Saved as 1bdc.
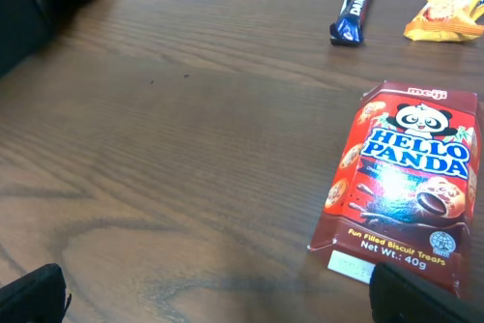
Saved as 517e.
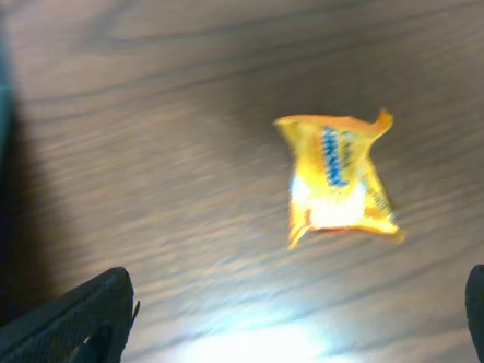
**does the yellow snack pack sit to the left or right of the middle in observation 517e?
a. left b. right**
b. right

